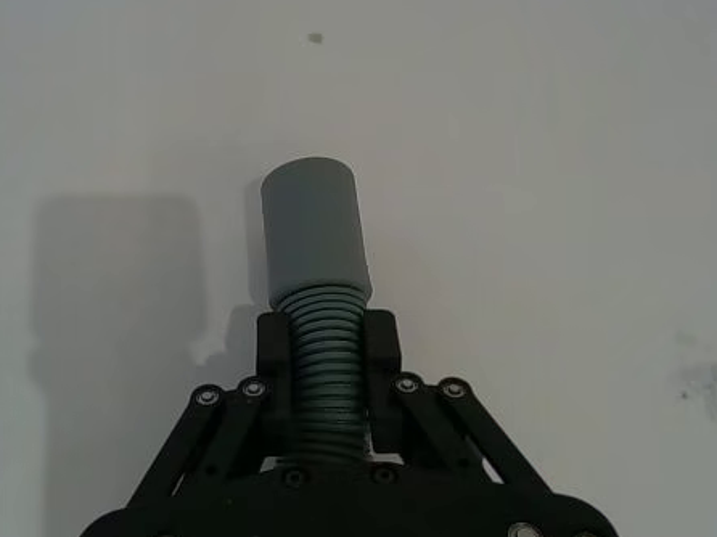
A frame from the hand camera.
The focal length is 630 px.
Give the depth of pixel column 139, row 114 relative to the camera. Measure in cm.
Approximately 21 cm.
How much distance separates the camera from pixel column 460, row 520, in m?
It's about 0.11 m away.
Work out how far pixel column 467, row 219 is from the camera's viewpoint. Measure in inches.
It's 8 in away.
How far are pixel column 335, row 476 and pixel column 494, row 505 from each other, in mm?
Looks like 28 mm.
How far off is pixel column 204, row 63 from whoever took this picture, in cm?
Maybe 22 cm.
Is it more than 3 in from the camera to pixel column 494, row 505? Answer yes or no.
Yes
